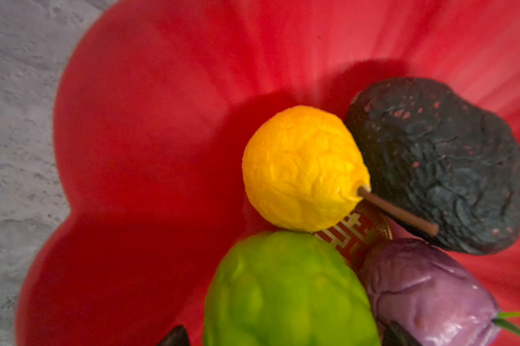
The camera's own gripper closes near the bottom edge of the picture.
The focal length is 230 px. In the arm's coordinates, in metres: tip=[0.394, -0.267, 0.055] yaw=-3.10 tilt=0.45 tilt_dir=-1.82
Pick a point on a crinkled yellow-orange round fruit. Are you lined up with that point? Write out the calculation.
Crinkled yellow-orange round fruit: pixel (304, 169)
Spot straight below the gripper: (283, 337)
Offset right in the picture ≈ 0.006 m
Offset up in the picture ≈ 0.063 m
Picture right, in the arm's axes = (cos(yaw), sin(yaw)) = (cos(-3.10), sin(-3.10)) = (-0.999, -0.042)
Picture up, in the arm's axes = (-sin(yaw), cos(yaw)) = (0.042, -0.999)
Move = offset right × picture right + offset up × picture up = 0.006 × (-0.999, -0.042) + 0.063 × (0.042, -0.999) = (-0.003, -0.063) m
Goal = tip + move = (0.394, -0.267) + (-0.003, -0.063) = (0.391, -0.330) m
Length of the move = √((-0.003)² + (-0.063)²) = 0.063 m
Lined up (within 0.02 m)? 0.063 ≥ 0.02, so no
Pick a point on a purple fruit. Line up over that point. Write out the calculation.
Purple fruit: pixel (424, 292)
Spot straight below the gripper: (283, 337)
Offset right in the picture ≈ 0.054 m
Offset up in the picture ≈ 0.019 m
Picture right, in the arm's axes = (cos(yaw), sin(yaw)) = (cos(-3.10), sin(-3.10)) = (-0.999, -0.042)
Picture up, in the arm's axes = (-sin(yaw), cos(yaw)) = (0.042, -0.999)
Move = offset right × picture right + offset up × picture up = 0.054 × (-0.999, -0.042) + 0.019 × (0.042, -0.999) = (-0.053, -0.021) m
Goal = tip + move = (0.394, -0.267) + (-0.053, -0.021) = (0.341, -0.288) m
Length of the move = √((-0.053)² + (-0.021)²) = 0.057 m
Already lined up (within 0.02 m)? 0.057 ≥ 0.02, so no
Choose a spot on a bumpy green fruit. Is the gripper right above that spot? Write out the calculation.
Bumpy green fruit: pixel (293, 343)
Spot straight below the gripper: (283, 337)
Offset right in the picture ≈ -0.001 m
Offset up in the picture ≈ 0.015 m (as if seen from straight overhead; perspective puts the point's pixel below the landing spot)
Picture right, in the arm's axes = (cos(yaw), sin(yaw)) = (cos(-3.10), sin(-3.10)) = (-0.999, -0.042)
Picture up, in the arm's axes = (-sin(yaw), cos(yaw)) = (0.042, -0.999)
Move = offset right × picture right + offset up × picture up = -0.001 × (-0.999, -0.042) + 0.015 × (0.042, -0.999) = (0.002, -0.015) m
Goal = tip + move = (0.394, -0.267) + (0.002, -0.015) = (0.396, -0.282) m
Length of the move = √(0.002² + (-0.015)²) = 0.015 m
Lined up (within 0.02 m)? 0.015 < 0.02, so yes
